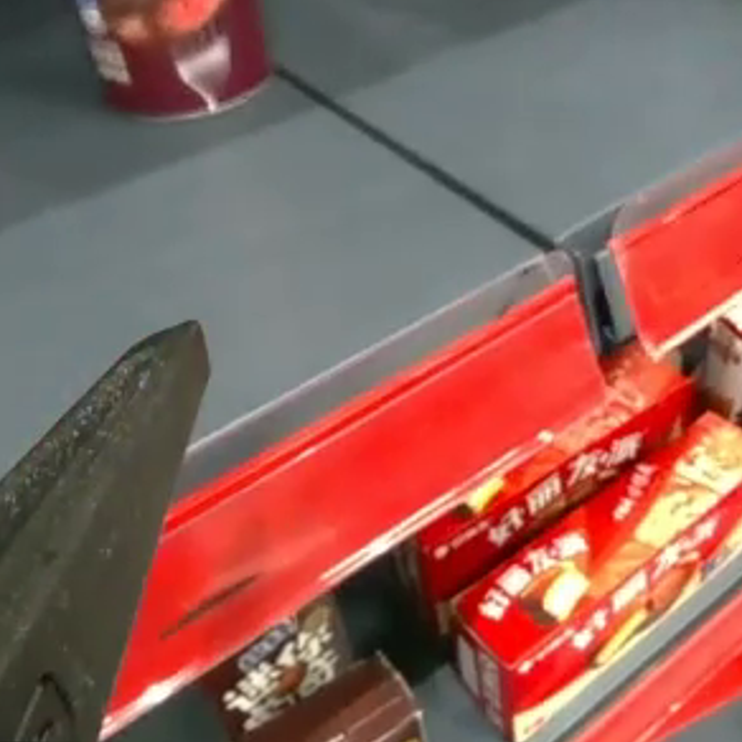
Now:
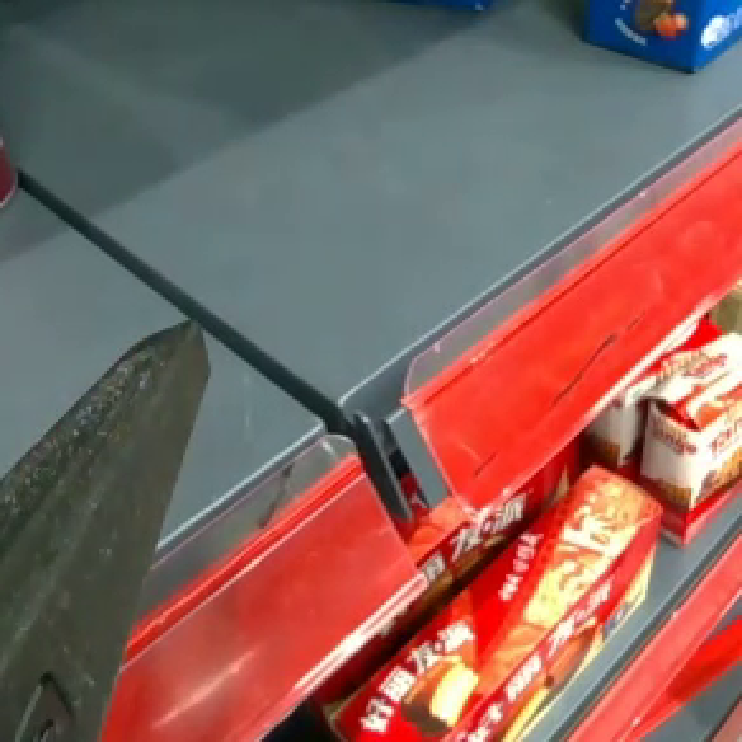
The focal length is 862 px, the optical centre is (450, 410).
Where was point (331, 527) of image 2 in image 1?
[546, 332]
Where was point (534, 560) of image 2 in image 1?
[648, 488]
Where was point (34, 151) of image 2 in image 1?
[284, 46]
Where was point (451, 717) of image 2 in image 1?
[561, 614]
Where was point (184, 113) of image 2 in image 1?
[408, 25]
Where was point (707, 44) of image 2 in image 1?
out of view
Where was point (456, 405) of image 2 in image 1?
[650, 255]
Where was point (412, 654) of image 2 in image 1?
[530, 556]
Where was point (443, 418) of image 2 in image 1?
[639, 263]
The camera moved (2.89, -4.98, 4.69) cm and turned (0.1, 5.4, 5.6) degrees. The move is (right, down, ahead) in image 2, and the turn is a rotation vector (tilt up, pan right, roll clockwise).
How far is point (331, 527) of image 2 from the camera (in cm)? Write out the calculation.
In image 1: (546, 332)
Lens distortion: small
Without the rotation = (546, 332) rotated by (-0.1, -5.4, -5.6) degrees = (457, 329)
Disparity in y = 329 - 527 = -198 px
Pixels from centre = 329 - 410 = -81 px
Depth = (focal length * move down - pixels from centre * move ahead) / disparity = (862 * (-4.98) - (-81) * 4.69) / (-198) = (-4292.76 - (-379.89)) / (-198) = -3912.87 / (-198) = 19.8 cm
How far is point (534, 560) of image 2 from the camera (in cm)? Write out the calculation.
In image 1: (648, 488)
Lens distortion: small
Without the rotation = (648, 488) rotated by (-0.1, -5.4, -5.6) degrees = (571, 473)
Disparity in y = 473 - 560 = -87 px
Pixels from centre = 473 - 410 = 63 px
Depth = (focal length * move down - pixels from centre * move ahead) / disparity = (862 * (-4.98) - 63 * 4.69) / (-87) = (-4292.76 - 295.47) / (-87) = -4588.23 / (-87) = 52.7 cm
